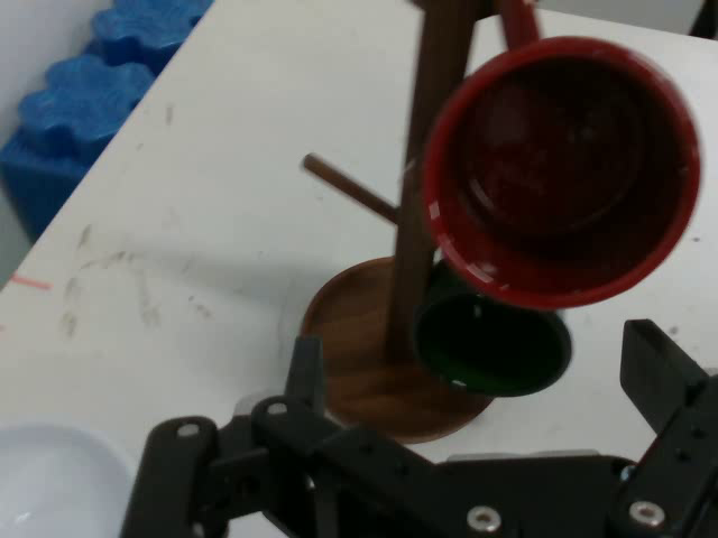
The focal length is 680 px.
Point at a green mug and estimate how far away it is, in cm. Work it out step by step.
Location: (488, 342)
Endpoints: (422, 311), (561, 374)
Apparent span = √((561 - 422)² + (374 - 311)²) = 153 px
Actual span ≈ 8.5 cm
Distance from the camera = focal length · actual span / apparent span = 680 · 8.5 / 153 = 37.8 cm
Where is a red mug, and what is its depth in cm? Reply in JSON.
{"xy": [561, 168], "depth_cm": 31.7}
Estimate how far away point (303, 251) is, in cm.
53.5
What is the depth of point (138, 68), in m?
0.704
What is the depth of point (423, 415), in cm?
43.7
